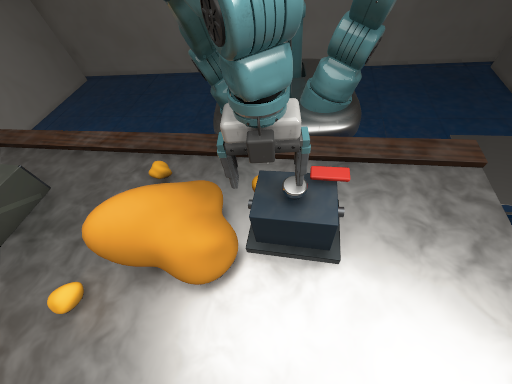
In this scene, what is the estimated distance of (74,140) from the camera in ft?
2.615

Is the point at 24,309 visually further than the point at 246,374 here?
Yes

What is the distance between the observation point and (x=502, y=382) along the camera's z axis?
1.088 ft

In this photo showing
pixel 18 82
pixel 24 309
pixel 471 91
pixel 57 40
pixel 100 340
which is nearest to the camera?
pixel 100 340

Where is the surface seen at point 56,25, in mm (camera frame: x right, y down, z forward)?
(-2219, -1852, 2560)

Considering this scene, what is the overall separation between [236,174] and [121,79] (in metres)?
3.271

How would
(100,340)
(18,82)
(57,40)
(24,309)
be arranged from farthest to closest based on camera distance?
(57,40) → (18,82) → (24,309) → (100,340)

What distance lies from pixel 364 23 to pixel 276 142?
1.637 ft

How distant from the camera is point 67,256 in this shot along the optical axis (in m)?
0.547

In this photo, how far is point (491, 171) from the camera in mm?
842

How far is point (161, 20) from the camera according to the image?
2.328 m

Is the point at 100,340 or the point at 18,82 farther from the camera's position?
the point at 18,82

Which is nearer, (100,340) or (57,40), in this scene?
(100,340)

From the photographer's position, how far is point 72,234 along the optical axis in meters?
0.583

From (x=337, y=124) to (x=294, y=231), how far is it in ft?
1.389

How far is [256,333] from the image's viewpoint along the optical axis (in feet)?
1.330

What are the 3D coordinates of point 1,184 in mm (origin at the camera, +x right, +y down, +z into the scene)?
(-642, -19, 581)

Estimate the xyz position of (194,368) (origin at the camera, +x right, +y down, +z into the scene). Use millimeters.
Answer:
(-103, 296, 386)

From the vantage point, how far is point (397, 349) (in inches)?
14.50

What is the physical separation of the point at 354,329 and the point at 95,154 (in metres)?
0.875

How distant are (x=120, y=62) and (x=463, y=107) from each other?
3518 mm

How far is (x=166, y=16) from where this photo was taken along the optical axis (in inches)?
90.18

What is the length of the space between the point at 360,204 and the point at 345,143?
187 mm
